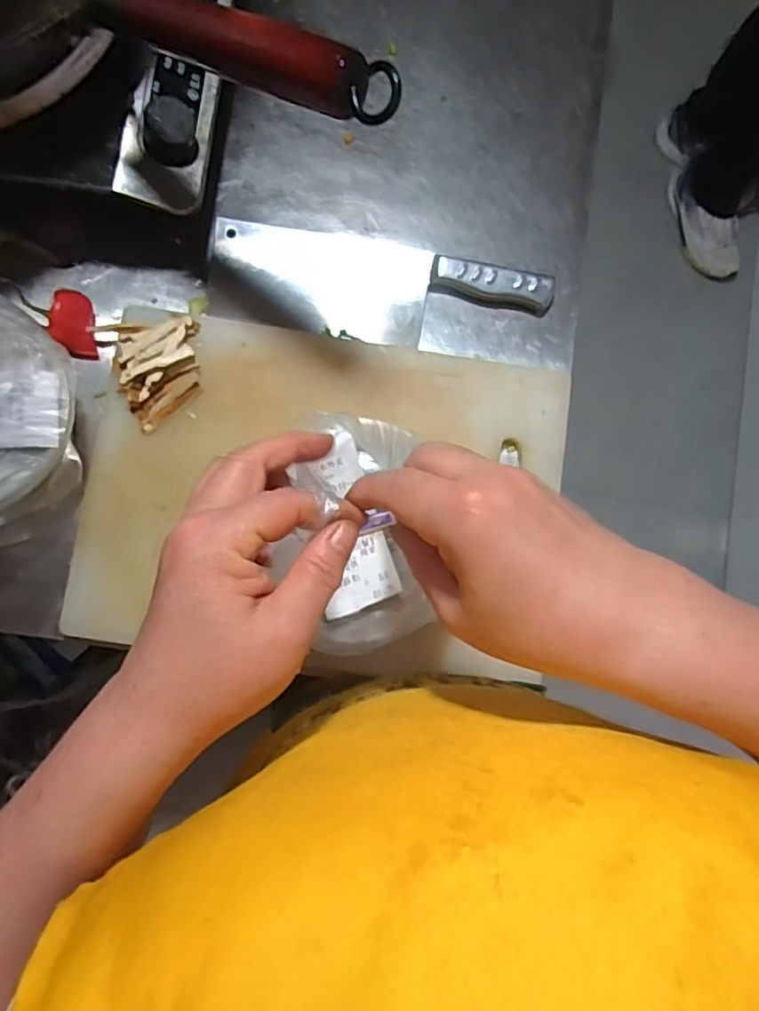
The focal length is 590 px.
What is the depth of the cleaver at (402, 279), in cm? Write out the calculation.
Edge pixels: (211, 260), (543, 317)
Actual span ≈ 30.1 cm
Apparent span = √((543 - 211)² + (317 - 260)²) = 337 px
Depth = focal length · actual span / apparent span = 590 · 30.1 / 337 = 52.7 cm
